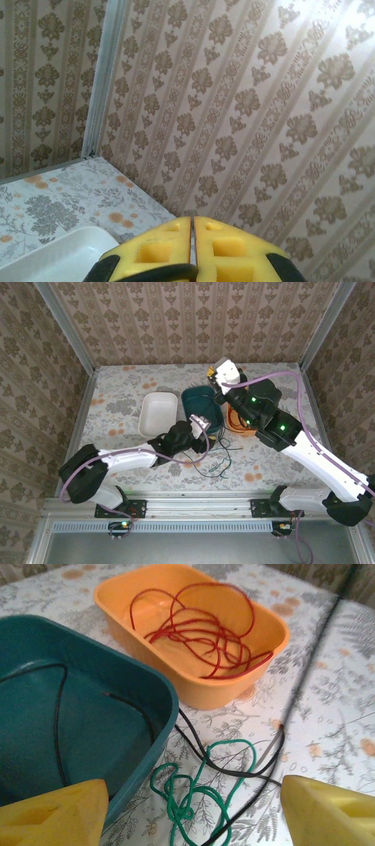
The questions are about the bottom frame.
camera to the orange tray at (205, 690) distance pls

0.229 metres

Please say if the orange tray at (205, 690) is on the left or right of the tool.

Right

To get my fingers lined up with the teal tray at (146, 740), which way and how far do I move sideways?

0.048 metres left

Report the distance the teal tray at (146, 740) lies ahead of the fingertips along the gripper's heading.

0.134 metres

